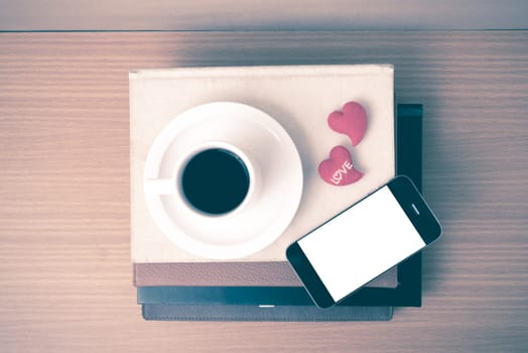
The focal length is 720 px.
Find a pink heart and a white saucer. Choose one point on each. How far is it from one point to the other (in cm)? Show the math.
Pink heart: pixel (350, 121), depth ≈ 56.0 cm
White saucer: pixel (263, 199), depth ≈ 56.7 cm
Offset in the image plane ≈ 9.1 cm
Depth offset = 56.7 - 56.0 = 0.7 cm
Distance = sqrt(offset in the image plane^2 + depth offset^2) = sqrt(9.1^2 + 0.7^2) = 9.1 cm
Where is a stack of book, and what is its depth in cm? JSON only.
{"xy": [317, 204], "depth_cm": 57.5}
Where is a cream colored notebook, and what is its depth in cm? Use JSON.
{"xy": [285, 107], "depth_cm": 57.3}
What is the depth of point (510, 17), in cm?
60.9
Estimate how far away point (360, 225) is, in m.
0.589
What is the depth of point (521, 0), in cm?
57.2
